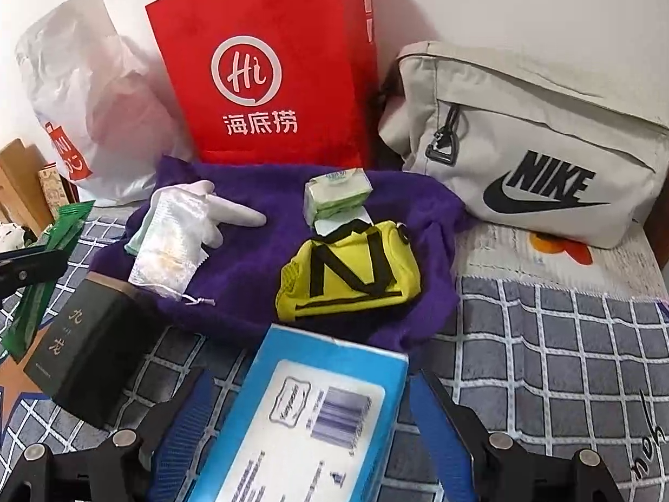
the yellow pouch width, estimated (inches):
4.0
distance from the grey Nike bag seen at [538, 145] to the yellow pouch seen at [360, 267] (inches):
8.3
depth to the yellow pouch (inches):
10.0
